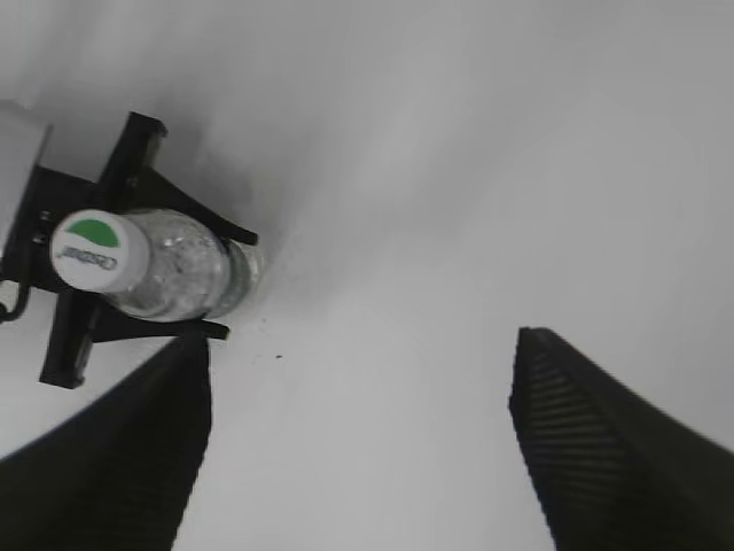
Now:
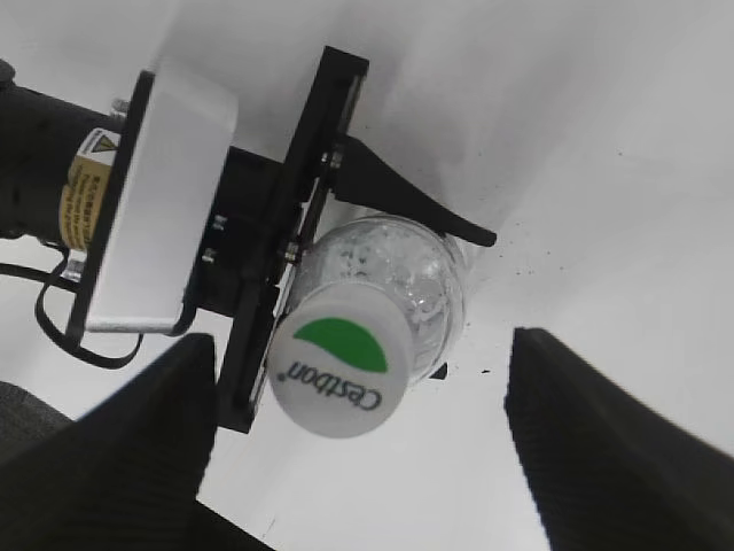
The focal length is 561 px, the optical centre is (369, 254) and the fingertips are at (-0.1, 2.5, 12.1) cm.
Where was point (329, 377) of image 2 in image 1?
[86, 252]
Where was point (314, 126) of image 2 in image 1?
[121, 161]
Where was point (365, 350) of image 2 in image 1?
[106, 235]
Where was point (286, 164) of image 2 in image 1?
[99, 185]
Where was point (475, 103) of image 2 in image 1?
[259, 160]
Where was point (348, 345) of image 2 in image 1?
[97, 233]
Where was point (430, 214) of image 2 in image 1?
[213, 222]
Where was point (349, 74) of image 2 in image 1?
[148, 130]
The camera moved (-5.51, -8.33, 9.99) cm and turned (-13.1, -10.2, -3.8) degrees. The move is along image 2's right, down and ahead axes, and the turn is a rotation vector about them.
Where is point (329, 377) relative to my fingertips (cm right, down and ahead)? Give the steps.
In image 1: (86, 252)
Lens distortion: small
With the camera's turn undone = (86, 252) rotated by (13.1, 10.2, 3.8) degrees = (201, 111)
Disparity in y = 111 - 377 = -266 px
Pixels from centre = 111 - 254 = -143 px
Depth = (focal length · move down - pixels from centre · move ahead) / disparity = (561 · (-8.33) - (-143) · 9.99) / (-266) = (-4673.13 - (-1428.57)) / (-266) = -3244.56 / (-266) = 12.2 cm
Right of the camera = (x - centre x) · depth / focal length = (329 - 369) · 12.2 / 561 = -0.9 cm
Down from the camera = (y - centre y) · depth / focal length = (377 - 254) · 12.2 / 561 = 2.7 cm
Offset = (right, down, depth) - fingertips = (-0.9, 2.7, 12.2) - (-0.1, 2.5, 12.1) = (-0.8, 0.2, 0.1) cm
Between the fingers? yes
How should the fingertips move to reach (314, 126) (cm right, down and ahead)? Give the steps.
In image 1: (121, 161)
Lens distortion: small
With the camera's turn undone = (121, 161) rotated by (13.1, 10.2, 3.8) degrees = (231, 18)
Disparity in y = 18 - 126 = -108 px
Pixels from centre = 18 - 254 = -236 px
Depth = (focal length · move down - pixels from centre · move ahead) / disparity = (561 · (-8.33) - (-236) · 9.99) / (-108) = (-4673.13 - (-2357.64)) / (-108) = -2315.49 / (-108) = 21.4 cm
Right of the camera = (x - centre x) · depth / focal length = (314 - 369) · 21.4 / 561 = -2.1 cm
Down from the camera = (y - centre y) · depth / focal length = (126 - 254) · 21.4 / 561 = -4.9 cm
Offset = (right, down, depth) - fingertips = (-2.1, -4.9, 21.4) - (-0.1, 2.5, 12.1) = (-2.0, -7.4, 9.3) cm
Between the fingers? no
